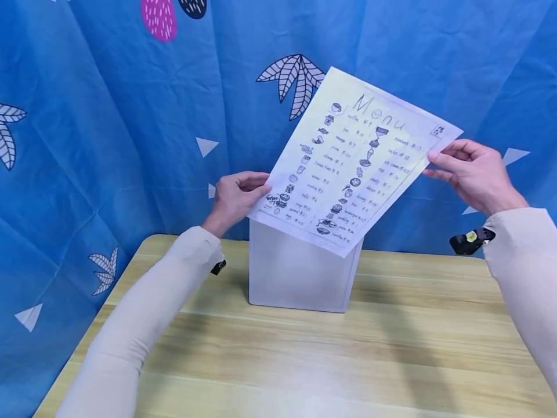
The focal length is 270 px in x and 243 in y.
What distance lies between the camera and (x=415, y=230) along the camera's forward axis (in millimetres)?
762

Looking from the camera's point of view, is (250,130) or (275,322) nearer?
(250,130)

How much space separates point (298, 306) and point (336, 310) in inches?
3.48

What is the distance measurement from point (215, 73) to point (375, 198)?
0.380m

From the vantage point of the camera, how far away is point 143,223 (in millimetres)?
813

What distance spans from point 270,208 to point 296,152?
0.390ft

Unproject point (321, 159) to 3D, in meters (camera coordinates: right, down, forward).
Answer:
(0.070, -0.091, 0.462)

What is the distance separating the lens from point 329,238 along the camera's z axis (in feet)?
1.709

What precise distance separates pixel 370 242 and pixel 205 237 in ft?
1.857

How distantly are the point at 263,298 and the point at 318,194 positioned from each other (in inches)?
12.60

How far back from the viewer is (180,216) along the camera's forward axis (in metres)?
0.776

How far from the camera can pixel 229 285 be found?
702mm

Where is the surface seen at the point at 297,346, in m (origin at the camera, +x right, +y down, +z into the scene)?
(0.040, 0.327, 0.592)

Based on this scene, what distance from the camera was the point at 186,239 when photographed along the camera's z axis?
37.9cm

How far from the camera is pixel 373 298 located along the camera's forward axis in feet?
2.257

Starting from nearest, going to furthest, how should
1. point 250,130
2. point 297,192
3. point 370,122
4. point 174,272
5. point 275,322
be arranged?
point 174,272 < point 370,122 < point 297,192 < point 250,130 < point 275,322

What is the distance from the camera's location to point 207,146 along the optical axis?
59.6 centimetres

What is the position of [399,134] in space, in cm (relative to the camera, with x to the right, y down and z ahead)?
(18.1, -12.5, 43.1)

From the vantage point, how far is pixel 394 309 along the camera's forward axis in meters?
0.659

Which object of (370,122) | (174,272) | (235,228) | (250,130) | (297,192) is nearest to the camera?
(174,272)

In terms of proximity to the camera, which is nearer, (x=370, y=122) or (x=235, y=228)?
(x=370, y=122)

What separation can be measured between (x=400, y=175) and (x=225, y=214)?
286 mm

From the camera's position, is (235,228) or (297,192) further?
(235,228)
